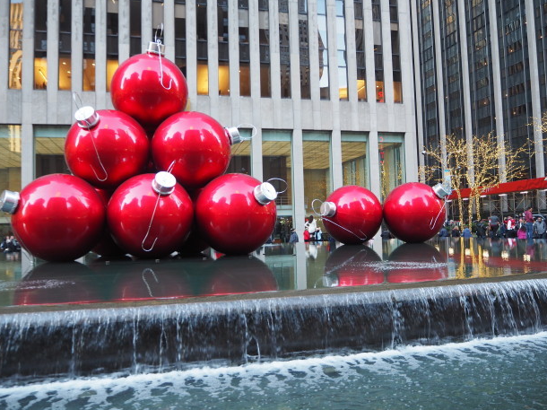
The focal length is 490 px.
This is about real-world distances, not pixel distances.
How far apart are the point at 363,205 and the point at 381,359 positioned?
5666 mm

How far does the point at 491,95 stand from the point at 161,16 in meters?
42.1

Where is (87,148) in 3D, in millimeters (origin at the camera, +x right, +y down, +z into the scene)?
(-2737, -831, 7210)

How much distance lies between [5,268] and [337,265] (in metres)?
5.55

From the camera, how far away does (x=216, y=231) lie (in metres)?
7.53

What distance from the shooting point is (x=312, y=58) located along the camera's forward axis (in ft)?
84.1

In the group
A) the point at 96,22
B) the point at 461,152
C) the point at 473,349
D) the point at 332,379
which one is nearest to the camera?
the point at 332,379

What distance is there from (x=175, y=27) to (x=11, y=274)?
65.7 ft

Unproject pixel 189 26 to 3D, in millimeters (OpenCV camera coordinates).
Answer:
(-4197, -8937, 24477)

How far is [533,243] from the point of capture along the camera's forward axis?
1296 cm

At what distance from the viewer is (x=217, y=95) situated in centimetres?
2456

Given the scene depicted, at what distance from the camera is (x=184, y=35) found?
24.7 metres

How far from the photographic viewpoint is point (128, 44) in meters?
23.8

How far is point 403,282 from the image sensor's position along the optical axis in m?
4.97

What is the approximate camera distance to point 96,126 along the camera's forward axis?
23.6ft

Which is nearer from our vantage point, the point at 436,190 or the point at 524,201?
the point at 436,190

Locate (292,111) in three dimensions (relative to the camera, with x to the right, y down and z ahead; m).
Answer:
(1.01, -4.86, 25.41)

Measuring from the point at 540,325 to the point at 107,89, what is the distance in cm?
2229

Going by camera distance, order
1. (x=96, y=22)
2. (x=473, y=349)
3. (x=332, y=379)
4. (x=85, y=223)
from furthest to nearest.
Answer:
1. (x=96, y=22)
2. (x=85, y=223)
3. (x=473, y=349)
4. (x=332, y=379)

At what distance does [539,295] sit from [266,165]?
827 inches

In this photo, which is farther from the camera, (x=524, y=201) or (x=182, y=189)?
(x=524, y=201)

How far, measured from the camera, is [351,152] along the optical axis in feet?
88.1

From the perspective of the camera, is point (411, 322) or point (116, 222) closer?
point (411, 322)
